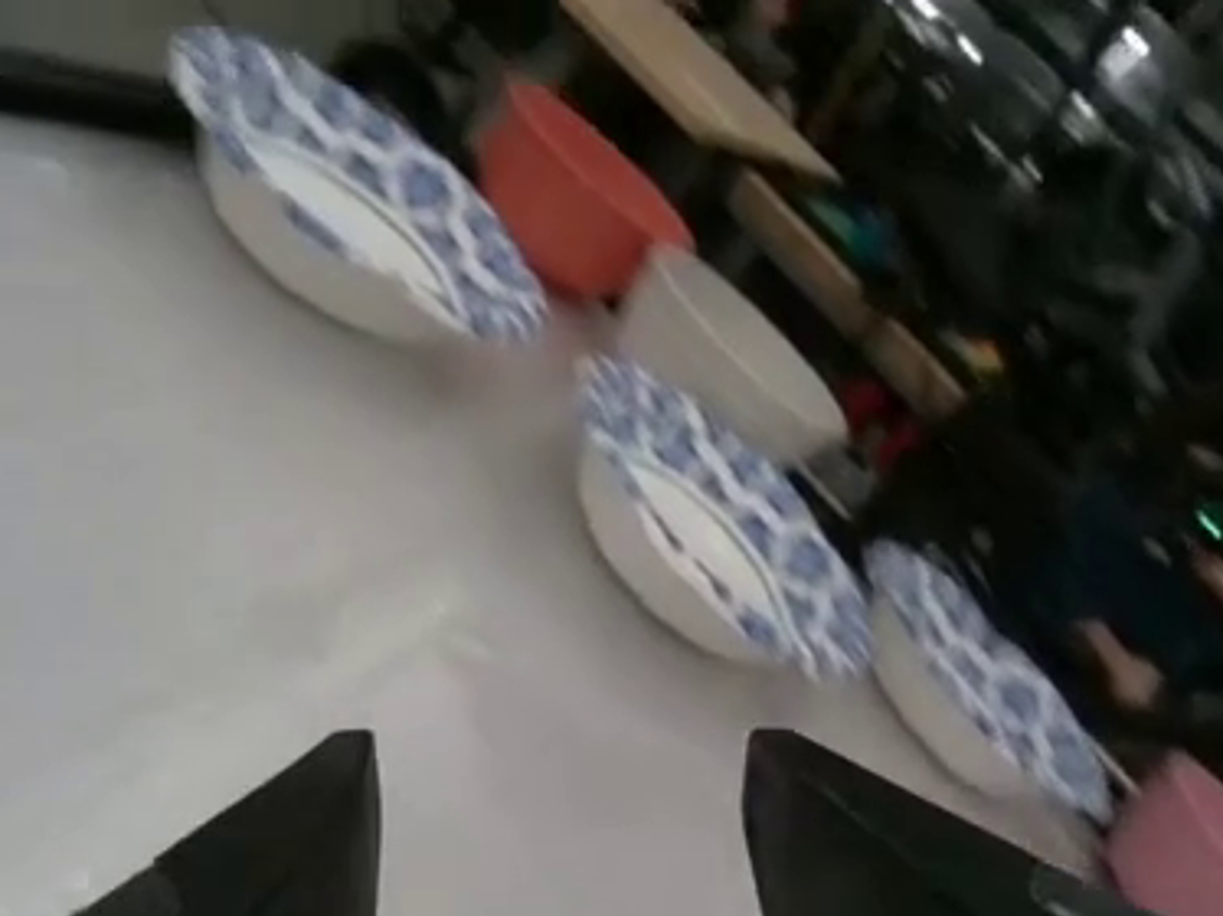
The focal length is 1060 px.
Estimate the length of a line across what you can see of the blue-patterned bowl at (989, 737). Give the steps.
True size: about 17.8 cm
Edges: (874, 590), (1078, 810)
Size in pixels = sqrt((1078 - 874)^2 + (810 - 590)^2) = 300 px
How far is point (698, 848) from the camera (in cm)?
35.7
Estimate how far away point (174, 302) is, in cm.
36.9
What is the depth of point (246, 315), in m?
0.396
